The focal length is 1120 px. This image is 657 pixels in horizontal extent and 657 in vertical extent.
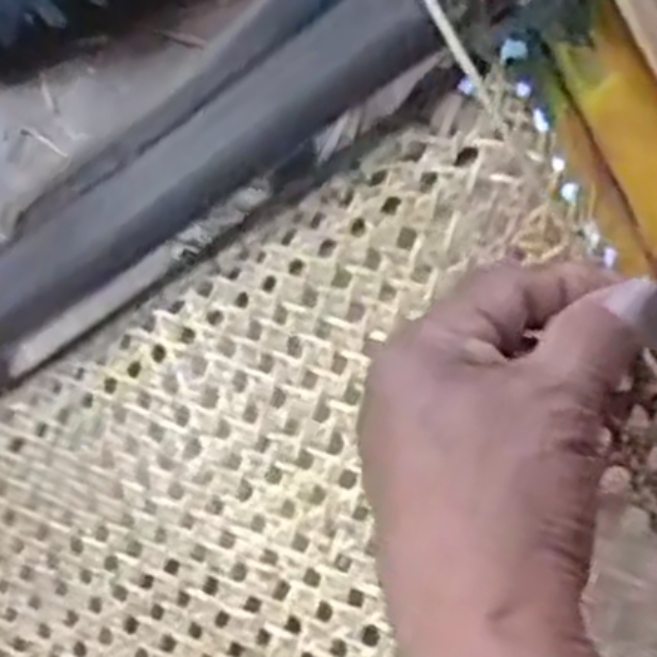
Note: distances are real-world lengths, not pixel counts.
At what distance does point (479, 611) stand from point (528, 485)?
0.04 meters

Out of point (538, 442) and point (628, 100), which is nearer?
point (538, 442)

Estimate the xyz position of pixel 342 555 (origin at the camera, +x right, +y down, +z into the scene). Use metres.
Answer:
(0.005, 0.076, 0.379)

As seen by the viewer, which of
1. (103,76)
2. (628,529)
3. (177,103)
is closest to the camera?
(628,529)

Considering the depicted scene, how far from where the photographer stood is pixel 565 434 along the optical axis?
11.38 inches

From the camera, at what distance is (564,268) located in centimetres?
32.9

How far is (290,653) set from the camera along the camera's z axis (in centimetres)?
38.6

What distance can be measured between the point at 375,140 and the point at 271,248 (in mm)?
53

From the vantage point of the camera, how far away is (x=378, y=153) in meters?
0.38

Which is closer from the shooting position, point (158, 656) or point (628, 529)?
point (628, 529)

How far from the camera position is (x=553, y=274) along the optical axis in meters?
0.33

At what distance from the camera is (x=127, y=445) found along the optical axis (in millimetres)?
416

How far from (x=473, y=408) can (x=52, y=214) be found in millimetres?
199

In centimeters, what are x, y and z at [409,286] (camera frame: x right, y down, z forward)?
(2.7, -1.4, 37.0)

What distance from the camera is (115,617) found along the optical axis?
1.357ft

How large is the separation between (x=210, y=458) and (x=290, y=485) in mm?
32

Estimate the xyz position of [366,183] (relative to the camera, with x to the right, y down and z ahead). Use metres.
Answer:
(0.013, -0.049, 0.379)

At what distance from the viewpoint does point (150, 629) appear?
1.338 feet

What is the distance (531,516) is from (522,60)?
6.23 inches

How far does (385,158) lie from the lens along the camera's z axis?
1.235 feet

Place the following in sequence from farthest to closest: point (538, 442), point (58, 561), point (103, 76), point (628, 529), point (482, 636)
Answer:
1. point (103, 76)
2. point (58, 561)
3. point (628, 529)
4. point (538, 442)
5. point (482, 636)

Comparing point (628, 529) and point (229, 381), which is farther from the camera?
point (229, 381)

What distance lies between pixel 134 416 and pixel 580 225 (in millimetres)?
178
